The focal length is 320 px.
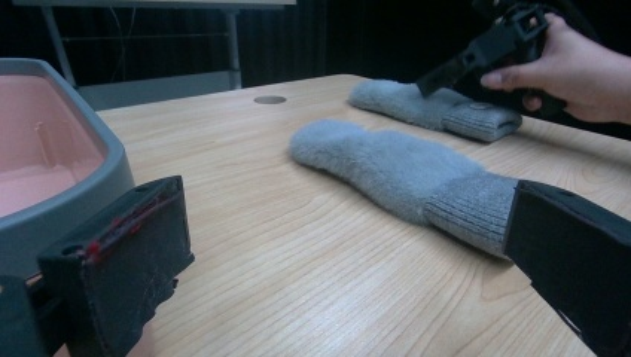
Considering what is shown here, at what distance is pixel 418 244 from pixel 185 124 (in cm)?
31.2

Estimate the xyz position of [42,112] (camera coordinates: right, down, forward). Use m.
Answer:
(-0.218, -0.053, 0.256)

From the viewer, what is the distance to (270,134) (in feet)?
1.214

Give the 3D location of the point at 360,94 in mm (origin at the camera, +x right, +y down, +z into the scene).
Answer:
(64, -119, 457)

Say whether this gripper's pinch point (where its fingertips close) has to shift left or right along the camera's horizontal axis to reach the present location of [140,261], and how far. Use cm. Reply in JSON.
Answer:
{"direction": "left", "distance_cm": 4.6}

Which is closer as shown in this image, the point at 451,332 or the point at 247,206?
the point at 451,332

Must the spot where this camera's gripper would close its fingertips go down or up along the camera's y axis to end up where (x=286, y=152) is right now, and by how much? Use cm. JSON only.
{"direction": "up", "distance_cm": 3.4}

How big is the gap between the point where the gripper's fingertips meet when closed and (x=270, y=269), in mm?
89

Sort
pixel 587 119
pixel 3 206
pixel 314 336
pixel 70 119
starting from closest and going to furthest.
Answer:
pixel 314 336, pixel 70 119, pixel 3 206, pixel 587 119

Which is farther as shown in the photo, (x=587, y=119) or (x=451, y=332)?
(x=587, y=119)

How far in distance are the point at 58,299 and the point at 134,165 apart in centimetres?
26.9

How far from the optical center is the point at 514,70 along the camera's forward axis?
323 millimetres

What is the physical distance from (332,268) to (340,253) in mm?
14

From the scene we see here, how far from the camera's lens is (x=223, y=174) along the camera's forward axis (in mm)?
281

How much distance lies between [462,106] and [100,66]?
176.0 centimetres

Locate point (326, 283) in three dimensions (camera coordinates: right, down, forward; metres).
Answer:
(0.006, 0.057, 0.175)

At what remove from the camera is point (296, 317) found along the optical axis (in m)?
0.155

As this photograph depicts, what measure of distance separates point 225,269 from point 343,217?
3.48 inches

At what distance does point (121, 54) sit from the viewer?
158.2 cm

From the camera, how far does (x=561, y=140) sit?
1.256 feet

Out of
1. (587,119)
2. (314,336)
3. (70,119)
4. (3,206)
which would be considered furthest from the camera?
(587,119)

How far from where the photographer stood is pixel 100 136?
0.117 meters

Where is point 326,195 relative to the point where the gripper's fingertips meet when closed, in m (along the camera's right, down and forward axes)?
(-0.001, 0.006, 0.143)

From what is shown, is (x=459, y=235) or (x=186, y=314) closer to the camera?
(x=186, y=314)

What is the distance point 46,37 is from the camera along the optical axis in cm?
139.7

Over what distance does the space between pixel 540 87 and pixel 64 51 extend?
5.965 ft

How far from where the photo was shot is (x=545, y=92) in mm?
327
